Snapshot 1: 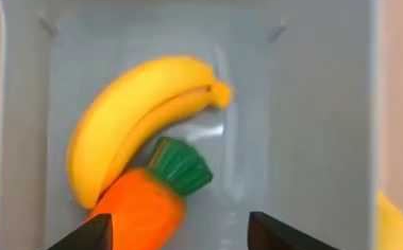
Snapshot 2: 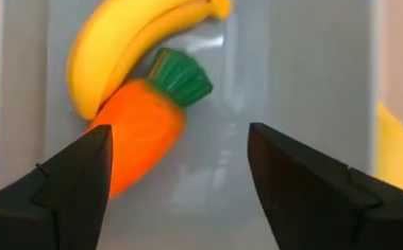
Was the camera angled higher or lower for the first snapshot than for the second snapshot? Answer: Higher
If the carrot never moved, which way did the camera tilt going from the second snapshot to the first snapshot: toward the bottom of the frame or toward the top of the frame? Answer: Toward the top of the frame
